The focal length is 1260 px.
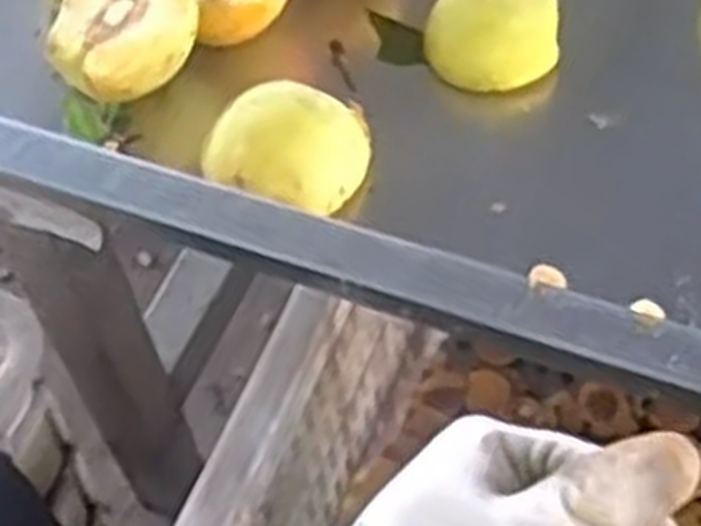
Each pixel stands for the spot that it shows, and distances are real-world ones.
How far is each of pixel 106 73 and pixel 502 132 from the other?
0.17 metres

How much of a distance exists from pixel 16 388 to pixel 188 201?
0.703ft

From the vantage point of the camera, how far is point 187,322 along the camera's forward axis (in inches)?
32.01

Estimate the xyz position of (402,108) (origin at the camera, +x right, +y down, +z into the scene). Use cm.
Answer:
(2.3, -6.8, 55.2)

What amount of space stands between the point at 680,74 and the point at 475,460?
0.863 feet

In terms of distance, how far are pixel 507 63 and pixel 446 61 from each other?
0.03m

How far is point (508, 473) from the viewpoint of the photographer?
1.147 feet

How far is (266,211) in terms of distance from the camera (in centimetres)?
45.9

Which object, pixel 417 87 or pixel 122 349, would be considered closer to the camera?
pixel 417 87

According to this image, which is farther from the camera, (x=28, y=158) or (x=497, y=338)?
(x=28, y=158)

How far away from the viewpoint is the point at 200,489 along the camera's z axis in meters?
0.58

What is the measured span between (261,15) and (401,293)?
0.579 feet

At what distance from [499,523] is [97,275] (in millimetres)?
400

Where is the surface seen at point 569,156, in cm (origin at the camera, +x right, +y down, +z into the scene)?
(9.3, -4.5, 52.8)

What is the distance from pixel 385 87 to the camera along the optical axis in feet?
1.83

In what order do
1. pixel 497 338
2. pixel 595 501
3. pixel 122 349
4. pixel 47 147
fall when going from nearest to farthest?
pixel 595 501 < pixel 497 338 < pixel 47 147 < pixel 122 349

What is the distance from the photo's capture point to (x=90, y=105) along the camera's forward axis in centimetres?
55.1

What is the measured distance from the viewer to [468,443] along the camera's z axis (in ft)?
1.18

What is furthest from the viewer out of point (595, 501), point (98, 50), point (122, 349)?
point (122, 349)

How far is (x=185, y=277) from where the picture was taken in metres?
0.82

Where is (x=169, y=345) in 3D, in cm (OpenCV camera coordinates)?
(-11.4, 5.2, 80.8)

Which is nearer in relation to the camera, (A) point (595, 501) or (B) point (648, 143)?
(A) point (595, 501)

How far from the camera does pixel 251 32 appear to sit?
56.0cm
